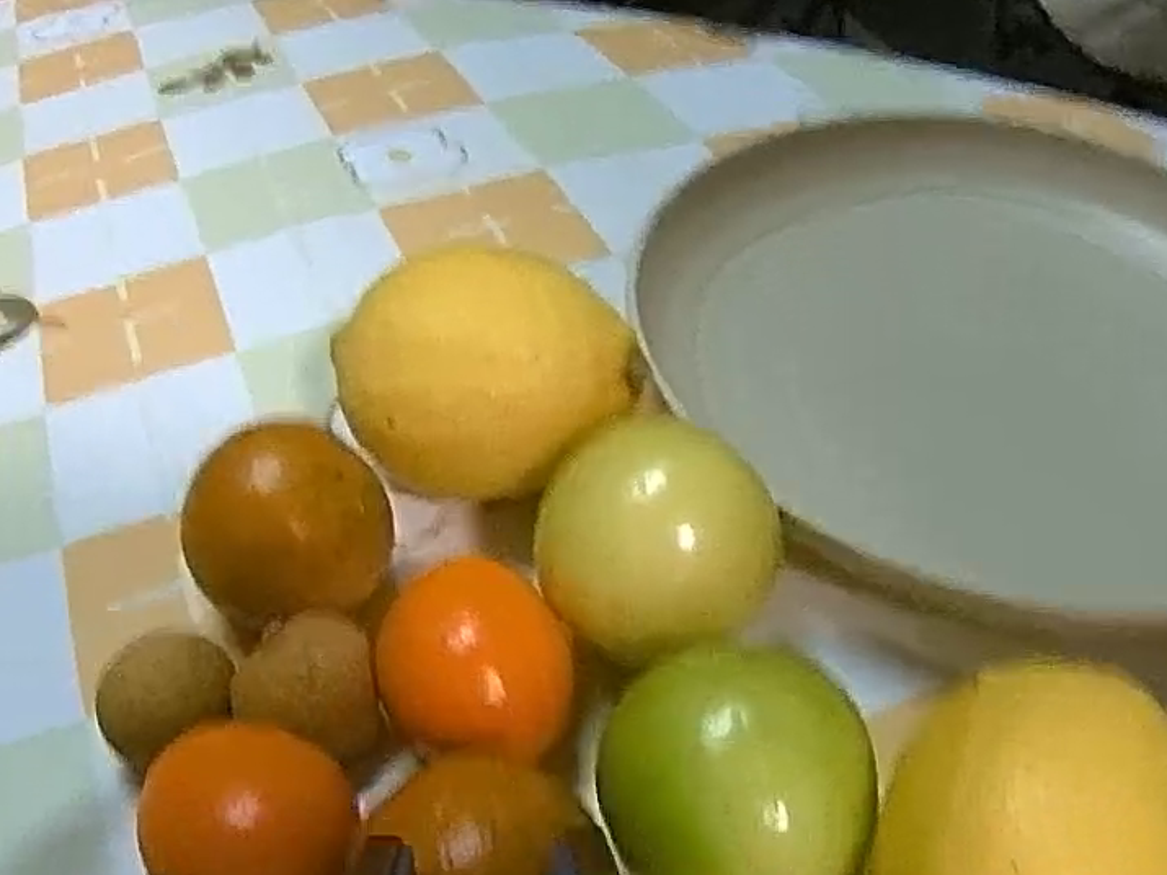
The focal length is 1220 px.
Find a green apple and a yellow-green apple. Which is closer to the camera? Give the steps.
Green apple: at (736, 784), depth ≈ 18.0 cm
Yellow-green apple: at (658, 539), depth ≈ 21.7 cm
Depths: 18.0 < 21.7
Closer to the camera: green apple
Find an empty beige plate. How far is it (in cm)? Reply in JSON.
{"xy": [1014, 368], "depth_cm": 28.4}
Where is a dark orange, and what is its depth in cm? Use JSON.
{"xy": [479, 874], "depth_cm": 16.3}
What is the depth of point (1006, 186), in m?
0.325
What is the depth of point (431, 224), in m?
0.358
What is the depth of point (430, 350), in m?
0.243
